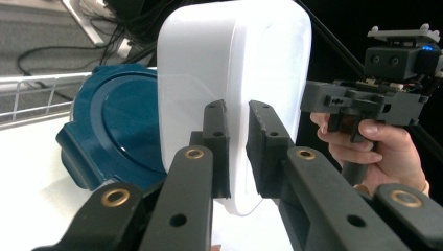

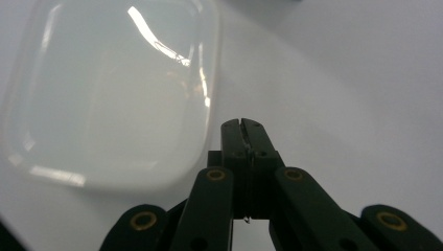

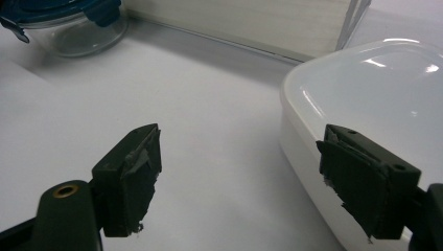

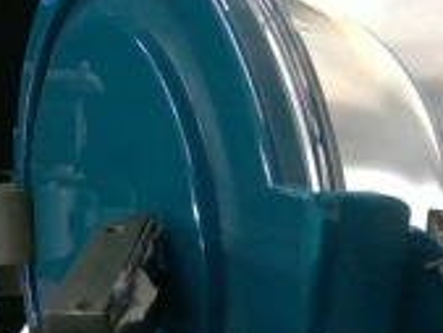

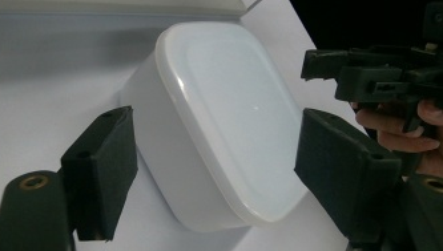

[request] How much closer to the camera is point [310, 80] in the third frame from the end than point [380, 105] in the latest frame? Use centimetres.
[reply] 12.1 centimetres
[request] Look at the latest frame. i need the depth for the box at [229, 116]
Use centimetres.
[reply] 16.5 centimetres
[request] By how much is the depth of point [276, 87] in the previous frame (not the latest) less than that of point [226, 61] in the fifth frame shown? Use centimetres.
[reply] 10.9 centimetres
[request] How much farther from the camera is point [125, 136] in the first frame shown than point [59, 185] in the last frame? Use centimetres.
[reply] 11.3 centimetres
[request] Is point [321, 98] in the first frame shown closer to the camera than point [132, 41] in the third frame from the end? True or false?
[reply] true
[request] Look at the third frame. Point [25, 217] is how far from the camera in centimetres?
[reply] 17.9 centimetres
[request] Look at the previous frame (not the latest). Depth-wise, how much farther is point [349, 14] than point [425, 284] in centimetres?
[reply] 30.3 centimetres
